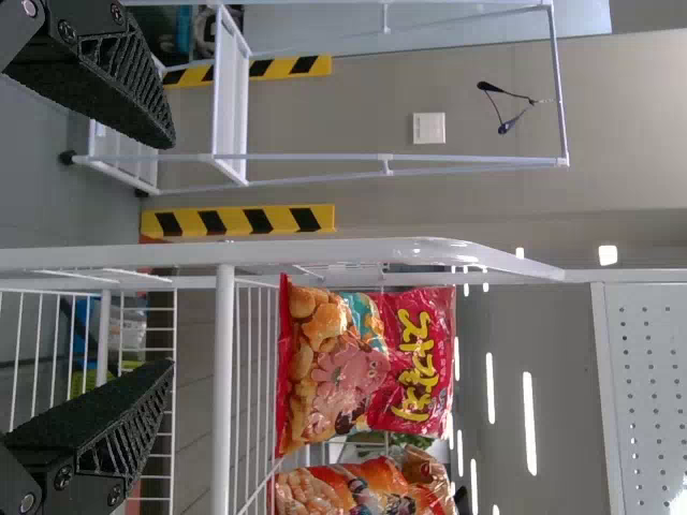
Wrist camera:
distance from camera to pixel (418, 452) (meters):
0.458
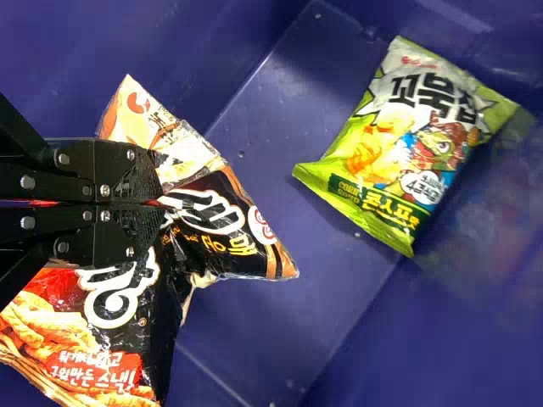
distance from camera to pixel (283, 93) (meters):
0.294
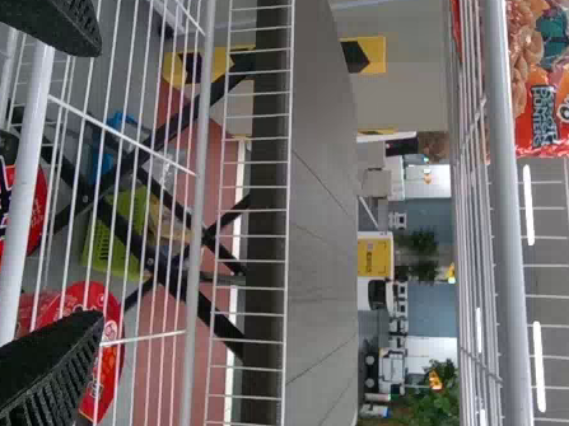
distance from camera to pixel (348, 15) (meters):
1.641
